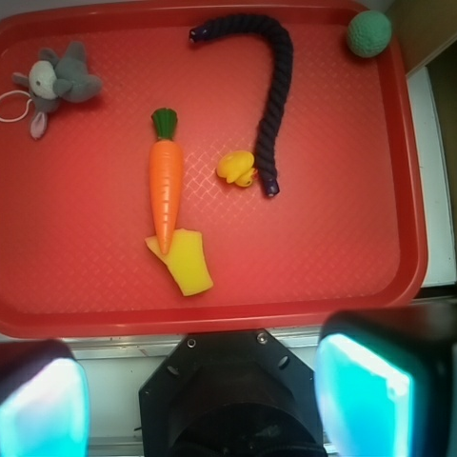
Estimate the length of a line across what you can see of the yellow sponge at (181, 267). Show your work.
Actual size: about 4.9 cm
Edges: (172, 235), (190, 295)
Size in pixels = sqrt((190 - 172)^2 + (295 - 235)^2) = 63 px
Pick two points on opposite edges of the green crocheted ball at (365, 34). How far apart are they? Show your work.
Actual size: about 3.8 cm
Edges: (347, 34), (391, 34)
Size in pixels = 391 - 347 = 44 px
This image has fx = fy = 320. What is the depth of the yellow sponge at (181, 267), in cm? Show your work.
Depth = focal length * actual size / size in pixels = 320 * 4.9 / 63 = 24.9 cm
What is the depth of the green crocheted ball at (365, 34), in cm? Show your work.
Depth = focal length * actual size / size in pixels = 320 * 3.8 / 44 = 27.6 cm
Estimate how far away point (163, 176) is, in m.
0.25
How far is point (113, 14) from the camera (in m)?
0.28
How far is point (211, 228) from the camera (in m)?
0.27
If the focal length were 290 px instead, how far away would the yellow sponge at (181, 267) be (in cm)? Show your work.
Depth = focal length * actual size / size in pixels = 290 * 4.9 / 63 = 22.6 cm
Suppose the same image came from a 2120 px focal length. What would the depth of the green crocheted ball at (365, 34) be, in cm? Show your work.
Depth = focal length * actual size / size in pixels = 2120 * 3.8 / 44 = 183.1 cm
